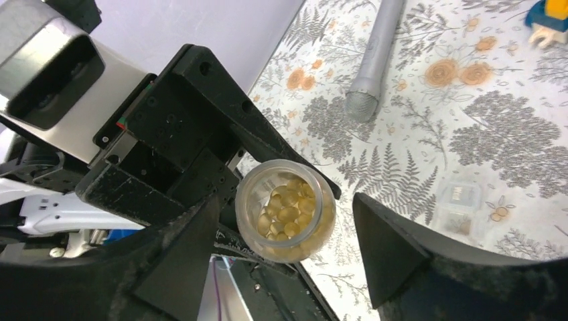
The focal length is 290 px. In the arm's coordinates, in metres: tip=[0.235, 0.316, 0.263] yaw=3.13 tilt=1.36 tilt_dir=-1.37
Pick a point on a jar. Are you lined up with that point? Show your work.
Jar: at (280, 177)
Going straight down, the gripper lands at: (285, 199)
Offset right in the image ≈ 0.003 m
Offset up in the image ≈ 0.009 m
Image right, in the arm's axes = (cos(yaw), sin(yaw)) = (cos(3.13), sin(3.13)) = (-1.000, 0.012)
Image up, in the arm's axes = (-sin(yaw), cos(yaw)) = (-0.012, -1.000)
Move = offset right × image right + offset up × image up = 0.003 × (-1.000, 0.012) + 0.009 × (-0.012, -1.000) = (-0.003, -0.009) m
New position = tip + move = (0.235, 0.316) + (-0.003, -0.009) = (0.232, 0.307) m
Distance to move = √((-0.003)² + (-0.009)²) = 0.009 m
Lined up (within 0.02 m)? 0.009 < 0.02, so yes
